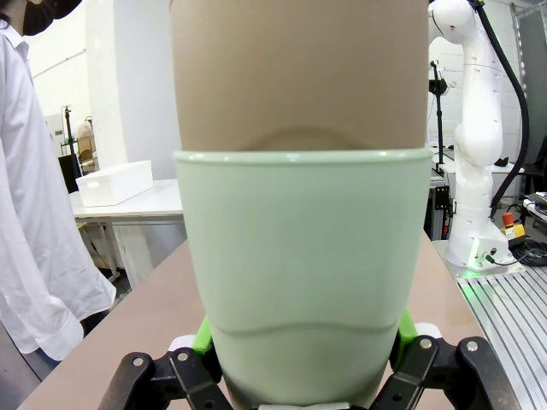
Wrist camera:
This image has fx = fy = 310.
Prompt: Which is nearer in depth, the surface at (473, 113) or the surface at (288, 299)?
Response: the surface at (288, 299)

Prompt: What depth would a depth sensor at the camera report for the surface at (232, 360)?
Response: roughly 8.7 cm

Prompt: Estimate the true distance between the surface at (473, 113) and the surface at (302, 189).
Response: roughly 76.5 cm

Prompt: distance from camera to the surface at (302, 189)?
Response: roughly 6.0 cm

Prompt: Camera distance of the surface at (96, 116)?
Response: roughly 178.2 cm

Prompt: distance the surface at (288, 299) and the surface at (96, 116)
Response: roughly 218.5 cm

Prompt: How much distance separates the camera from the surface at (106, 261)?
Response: roughly 245.6 cm

